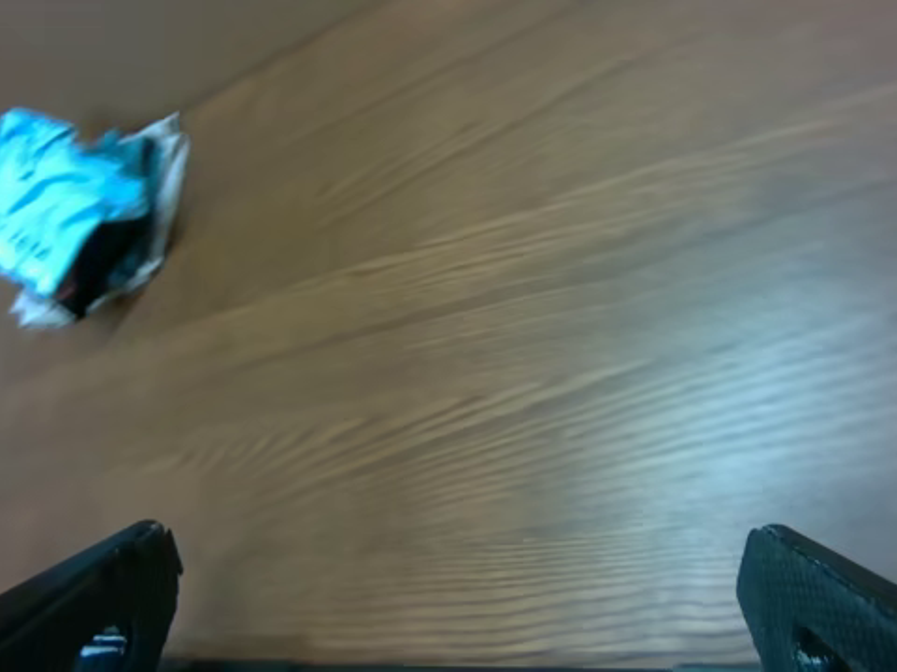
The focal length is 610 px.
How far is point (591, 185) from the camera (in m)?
0.521
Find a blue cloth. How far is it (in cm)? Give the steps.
Pixel: (58, 187)
Edges: (15, 278), (84, 146)
Size in the image = √((84 - 15)² + (278 - 146)²) = 149 px
Physical size ≈ 18.2 cm
Depth = focal length · physical size / size in the image = 610 · 18.2 / 149 = 74.5 cm
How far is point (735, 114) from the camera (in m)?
0.476
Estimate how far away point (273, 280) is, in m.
0.689
